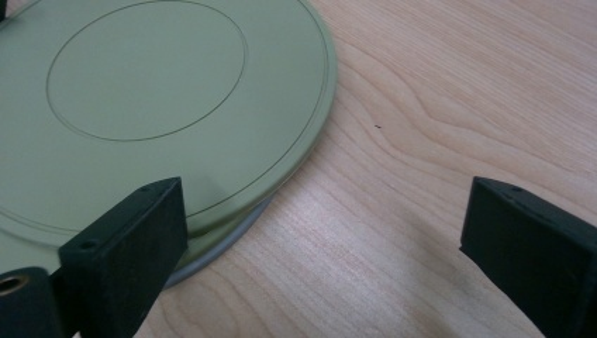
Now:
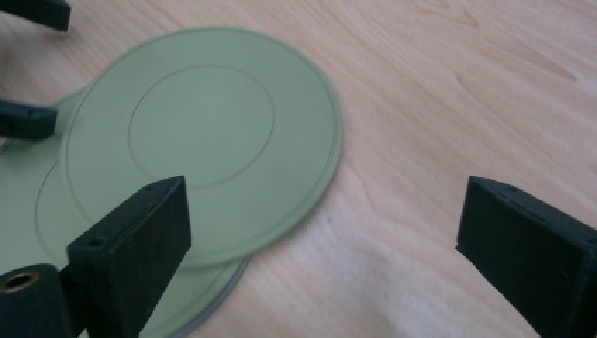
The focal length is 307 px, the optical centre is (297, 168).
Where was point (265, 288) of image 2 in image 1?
[309, 203]
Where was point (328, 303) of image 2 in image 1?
[392, 216]
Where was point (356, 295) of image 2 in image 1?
[425, 205]
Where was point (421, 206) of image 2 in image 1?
[483, 109]
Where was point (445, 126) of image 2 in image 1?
[493, 33]
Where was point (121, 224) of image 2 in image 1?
on the gripper
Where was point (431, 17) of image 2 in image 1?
out of view
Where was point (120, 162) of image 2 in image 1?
[116, 66]
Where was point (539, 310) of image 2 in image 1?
on the gripper
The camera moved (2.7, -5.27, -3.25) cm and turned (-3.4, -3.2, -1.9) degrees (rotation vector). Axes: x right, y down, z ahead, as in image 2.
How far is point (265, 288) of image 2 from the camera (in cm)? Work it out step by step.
Same point in image 1: (309, 203)
Lens distortion: small
With the camera's turn undone = (309, 203) rotated by (3.4, 3.2, 1.9) degrees = (325, 185)
Parallax in y = 185 − 288 = -103 px
Pixels from centre = 185 − 168 = 17 px
Depth = (focal length × move down − pixels from centre × move ahead) / parallax = (307 × (-5.27) − 17 × (-3.25)) / (-103) = (-1617.89 − (-55.25)) / (-103) = -1562.64 / (-103) = 15.2 cm
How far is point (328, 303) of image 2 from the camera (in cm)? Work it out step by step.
Same point in image 1: (392, 216)
Lens distortion: small
With the camera's turn undone = (392, 216) rotated by (3.4, 3.2, 1.9) degrees = (409, 202)
Parallax in y = 202 − 303 = -101 px
Pixels from centre = 202 − 168 = 34 px
Depth = (focal length × move down − pixels from centre × move ahead) / parallax = (307 × (-5.27) − 34 × (-3.25)) / (-101) = (-1617.89 − (-110.5)) / (-101) = -1507.39 / (-101) = 14.9 cm
